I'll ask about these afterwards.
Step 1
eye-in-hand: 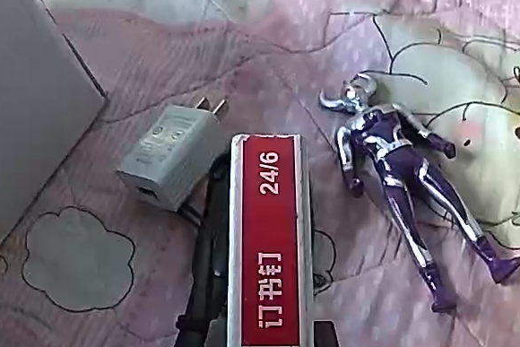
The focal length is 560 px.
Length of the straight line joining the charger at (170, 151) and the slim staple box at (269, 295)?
about 133 millimetres

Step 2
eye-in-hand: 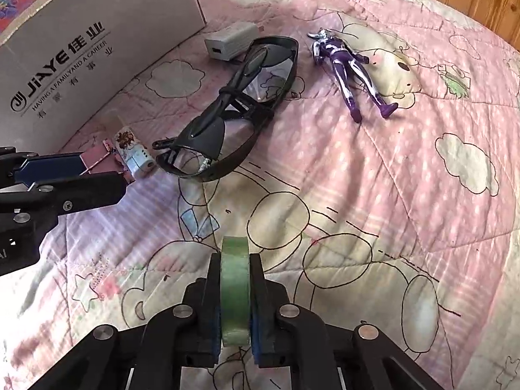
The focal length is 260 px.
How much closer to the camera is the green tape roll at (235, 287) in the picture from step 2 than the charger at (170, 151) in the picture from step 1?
125 millimetres

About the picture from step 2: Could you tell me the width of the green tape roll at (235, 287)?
about 11 millimetres

